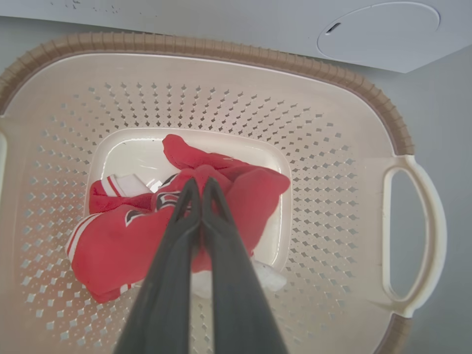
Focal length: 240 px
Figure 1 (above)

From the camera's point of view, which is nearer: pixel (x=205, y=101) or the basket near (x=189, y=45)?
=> the basket near (x=189, y=45)
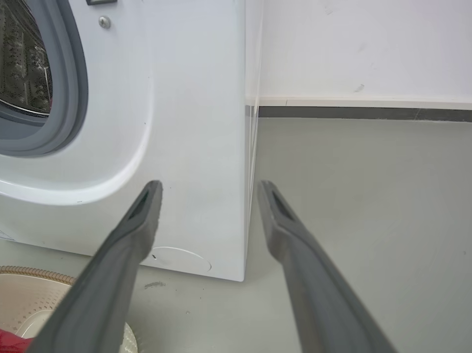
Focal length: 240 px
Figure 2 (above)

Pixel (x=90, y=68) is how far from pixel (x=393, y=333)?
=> about 0.581 meters
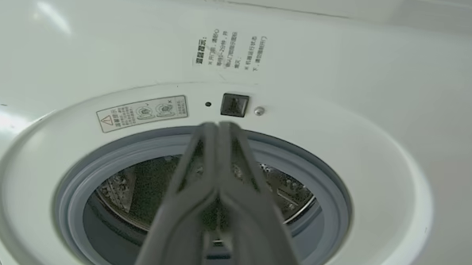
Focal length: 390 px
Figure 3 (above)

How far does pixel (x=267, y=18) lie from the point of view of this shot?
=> about 0.262 meters
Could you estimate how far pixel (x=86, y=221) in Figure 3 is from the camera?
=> about 0.469 meters
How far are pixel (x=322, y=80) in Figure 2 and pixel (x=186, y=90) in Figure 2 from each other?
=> about 0.698 meters
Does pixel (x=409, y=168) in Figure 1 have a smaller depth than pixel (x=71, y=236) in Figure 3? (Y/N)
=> Y
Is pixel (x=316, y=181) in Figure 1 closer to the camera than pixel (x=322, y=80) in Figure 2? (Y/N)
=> Y
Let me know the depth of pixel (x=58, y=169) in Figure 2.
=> about 0.305 meters
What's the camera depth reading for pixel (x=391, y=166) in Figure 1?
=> about 0.216 meters
